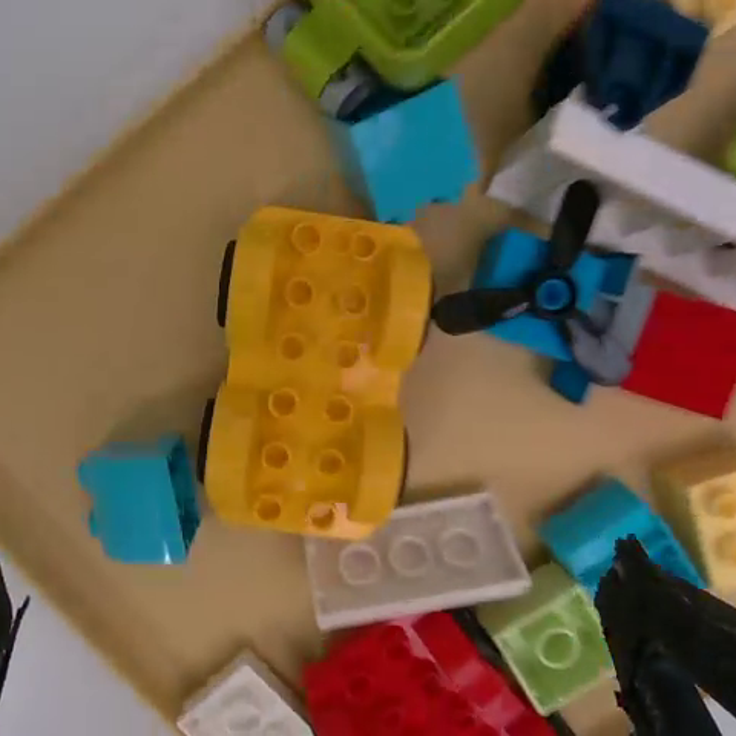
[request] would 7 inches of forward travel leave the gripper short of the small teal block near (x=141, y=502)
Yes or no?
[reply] no
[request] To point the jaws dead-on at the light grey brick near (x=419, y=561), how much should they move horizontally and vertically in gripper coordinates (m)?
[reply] right 0.040 meters; down 0.065 meters
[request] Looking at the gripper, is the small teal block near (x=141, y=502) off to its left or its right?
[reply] left
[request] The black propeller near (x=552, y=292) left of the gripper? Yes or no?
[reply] no
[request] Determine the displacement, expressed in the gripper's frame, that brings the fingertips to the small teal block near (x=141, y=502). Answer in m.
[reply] left 0.046 meters; down 0.040 meters; forward 0.073 meters
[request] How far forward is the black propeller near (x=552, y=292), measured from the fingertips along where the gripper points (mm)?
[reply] 99 millimeters
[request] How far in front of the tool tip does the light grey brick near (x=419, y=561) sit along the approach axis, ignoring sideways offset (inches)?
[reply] 3.0 inches
